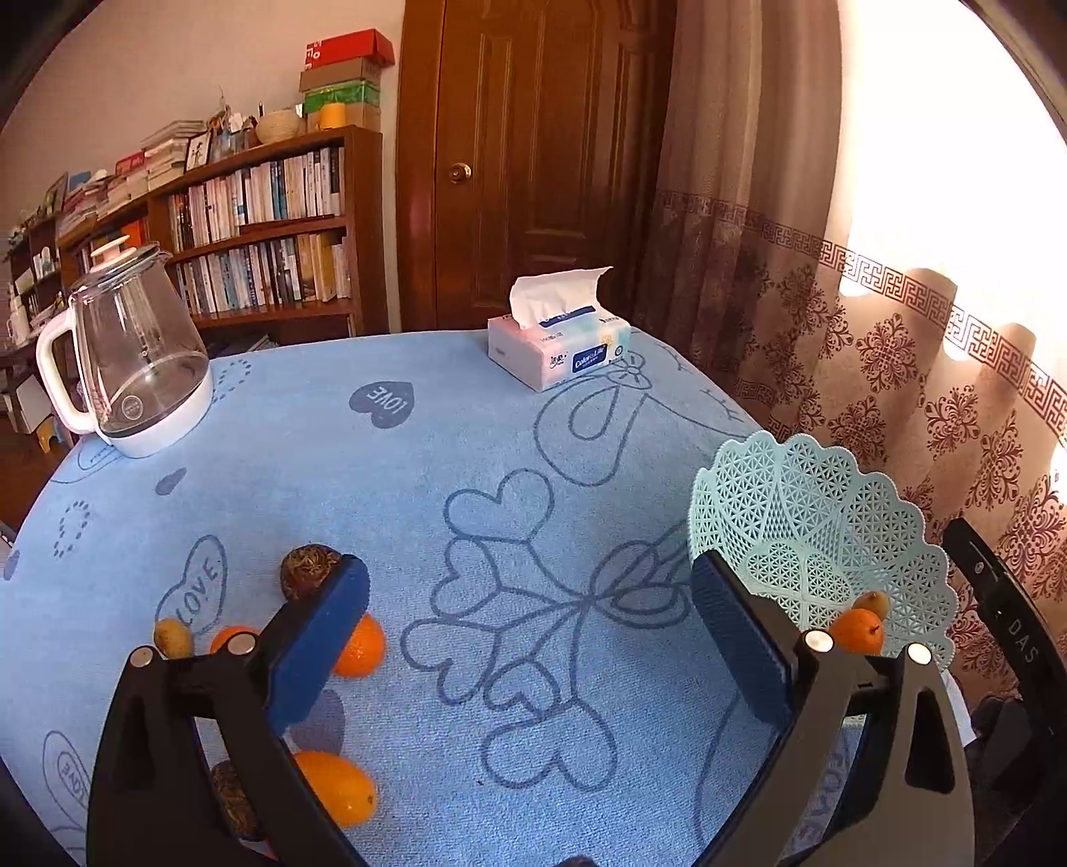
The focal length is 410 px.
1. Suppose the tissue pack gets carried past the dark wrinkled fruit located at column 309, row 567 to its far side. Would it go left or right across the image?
Left.
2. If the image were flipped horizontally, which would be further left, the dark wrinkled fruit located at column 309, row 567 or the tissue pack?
The tissue pack.
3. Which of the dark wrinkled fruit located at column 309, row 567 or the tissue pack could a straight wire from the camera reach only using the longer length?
The tissue pack.
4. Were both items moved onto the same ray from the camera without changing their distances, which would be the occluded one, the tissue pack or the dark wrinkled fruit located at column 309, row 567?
The tissue pack.
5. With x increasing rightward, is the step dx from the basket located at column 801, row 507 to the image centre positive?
No.
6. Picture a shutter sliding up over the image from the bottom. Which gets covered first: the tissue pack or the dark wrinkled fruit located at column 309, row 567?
The dark wrinkled fruit.
